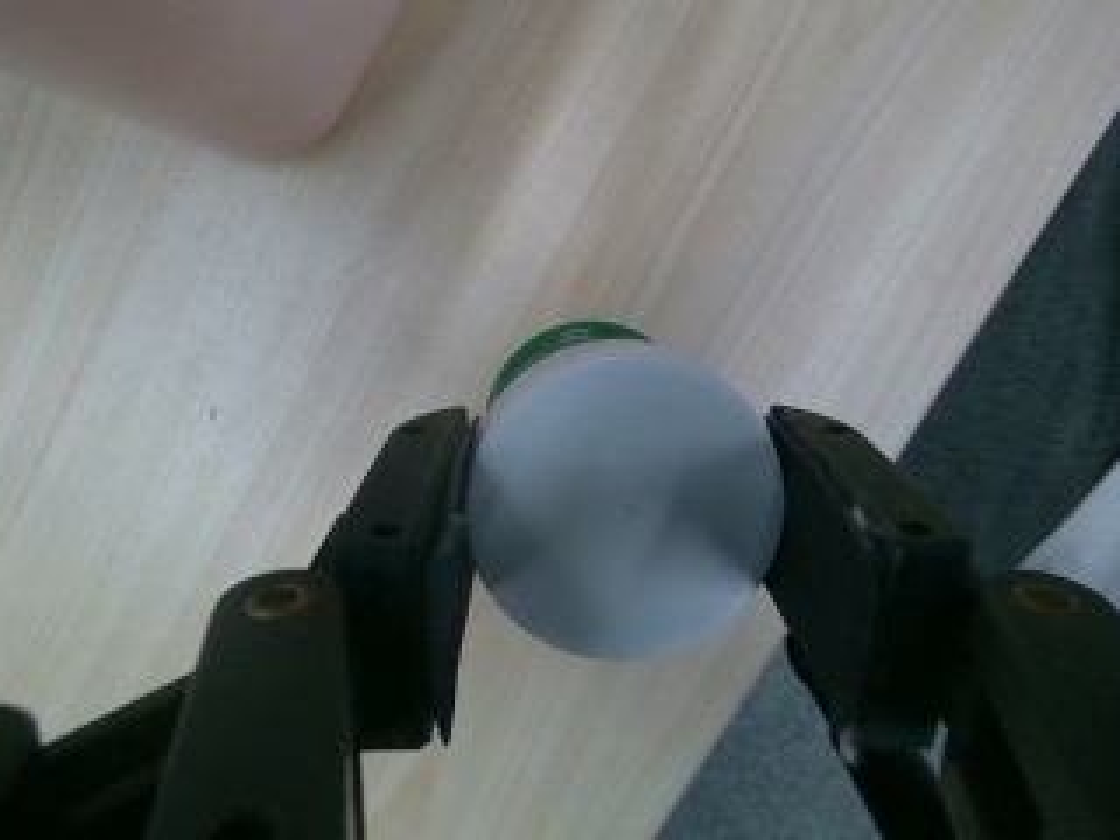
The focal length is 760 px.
**How far off is the green-banded white bottle at 628,502 from whoever took this picture? (in m)**
0.093 m

**Quick check: width of the green-banded white bottle at 628,502? (in m)**
0.039 m

